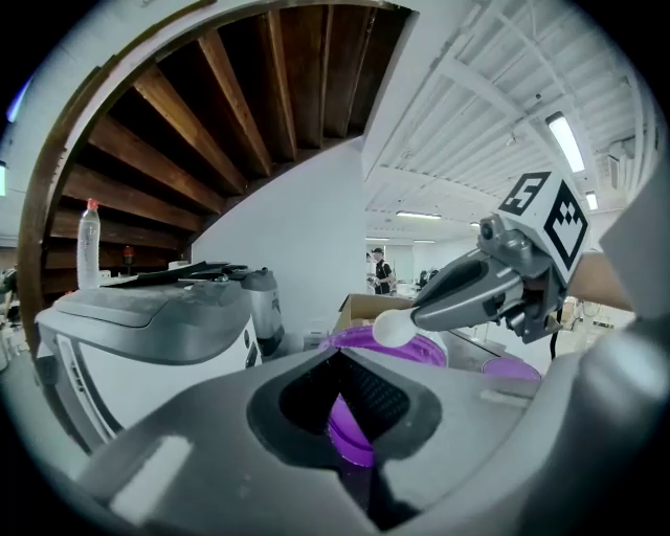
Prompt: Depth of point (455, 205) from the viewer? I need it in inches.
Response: 117.9

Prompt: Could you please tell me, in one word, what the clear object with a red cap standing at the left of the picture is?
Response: Bottle

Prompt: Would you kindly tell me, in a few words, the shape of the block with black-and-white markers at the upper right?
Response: Roughly a cube.

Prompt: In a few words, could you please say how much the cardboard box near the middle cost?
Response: Sorry, the photo can't show that.

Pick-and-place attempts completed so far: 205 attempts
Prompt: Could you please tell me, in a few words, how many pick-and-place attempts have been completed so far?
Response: 205 attempts

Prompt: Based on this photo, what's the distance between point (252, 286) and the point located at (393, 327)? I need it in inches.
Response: 33.4

